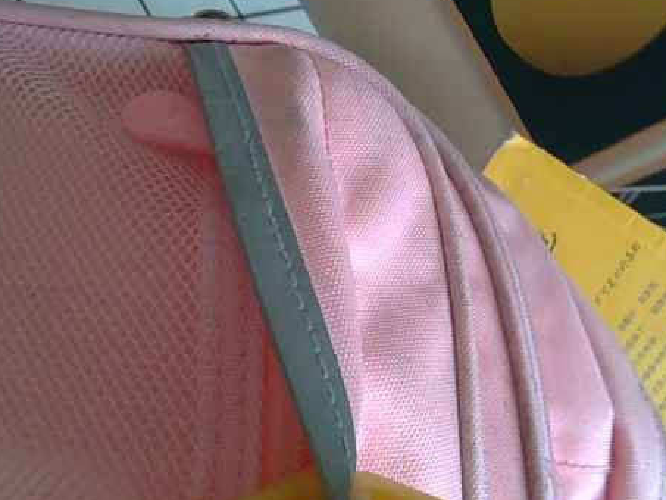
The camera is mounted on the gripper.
Could you tell me how far apart pixel (521, 111) and pixel (412, 47) really are (cm)? -> ~14.2 centimetres
Figure out whether pixel (412, 47) or pixel (606, 99) is nearer the camera. -> Pixel (606, 99)
Check: pixel (521, 111) nearer than 37 centimetres to camera? -> No
What's the camera depth reading for pixel (509, 103) (cm)? -> ~63.1 centimetres
What's the camera depth reading for pixel (643, 112) (cm)? -> ~56.2 centimetres
Distance of pixel (134, 338) from the lens (cm)? -> ~11.4 centimetres
Could you estimate how far pixel (632, 340) is from the camera (cm)? -> ~25.3 centimetres
